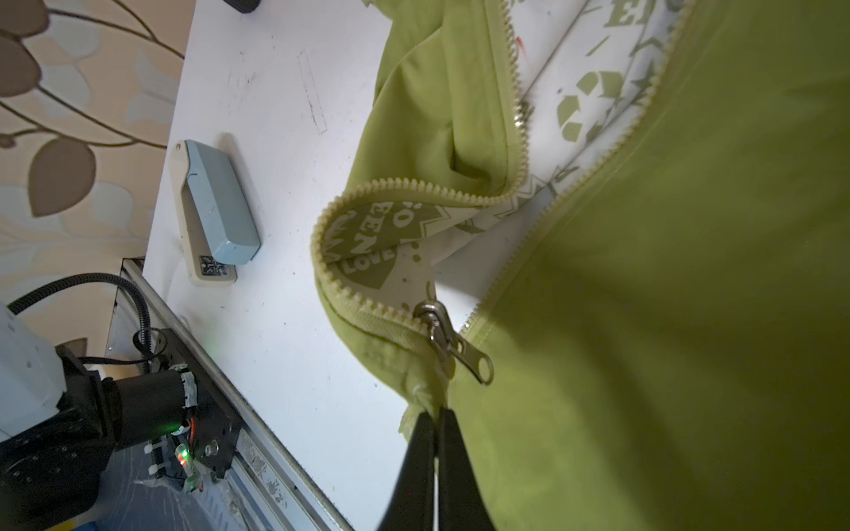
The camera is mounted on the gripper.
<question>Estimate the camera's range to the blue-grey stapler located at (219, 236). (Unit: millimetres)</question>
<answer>278 millimetres</answer>
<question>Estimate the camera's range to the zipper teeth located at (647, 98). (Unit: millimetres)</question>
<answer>126 millimetres</answer>
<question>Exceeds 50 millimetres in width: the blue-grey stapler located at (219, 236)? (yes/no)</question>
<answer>yes</answer>
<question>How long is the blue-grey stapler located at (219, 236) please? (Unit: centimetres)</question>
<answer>14.5 centimetres</answer>
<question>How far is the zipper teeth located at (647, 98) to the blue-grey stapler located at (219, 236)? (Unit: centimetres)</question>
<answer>33.2 centimetres</answer>
